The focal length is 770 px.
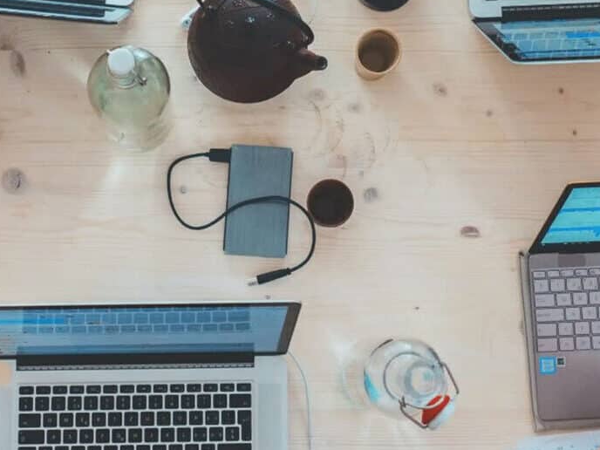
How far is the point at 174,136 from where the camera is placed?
1.04 metres

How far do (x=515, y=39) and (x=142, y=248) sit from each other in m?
0.56

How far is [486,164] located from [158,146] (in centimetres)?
45

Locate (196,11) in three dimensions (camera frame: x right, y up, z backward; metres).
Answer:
(-0.13, 0.26, -0.94)

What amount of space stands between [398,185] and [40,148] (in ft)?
1.60

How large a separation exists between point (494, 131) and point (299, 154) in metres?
0.28

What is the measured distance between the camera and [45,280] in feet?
3.30

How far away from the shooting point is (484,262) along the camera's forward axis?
1.05 m

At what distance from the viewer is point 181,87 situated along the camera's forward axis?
1043mm

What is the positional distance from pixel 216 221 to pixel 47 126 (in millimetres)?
266

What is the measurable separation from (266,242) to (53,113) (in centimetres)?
34

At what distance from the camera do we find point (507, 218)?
41.7 inches

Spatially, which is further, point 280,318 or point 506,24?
point 506,24

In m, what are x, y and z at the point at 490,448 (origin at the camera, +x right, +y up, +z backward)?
(0.25, -0.29, -1.02)

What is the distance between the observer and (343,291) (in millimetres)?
1031

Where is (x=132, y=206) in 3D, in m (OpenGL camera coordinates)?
(-0.22, 0.03, -1.03)

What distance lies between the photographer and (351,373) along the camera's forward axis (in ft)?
3.34

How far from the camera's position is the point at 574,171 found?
1075mm

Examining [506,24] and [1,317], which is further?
[506,24]

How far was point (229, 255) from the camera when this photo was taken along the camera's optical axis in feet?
3.36
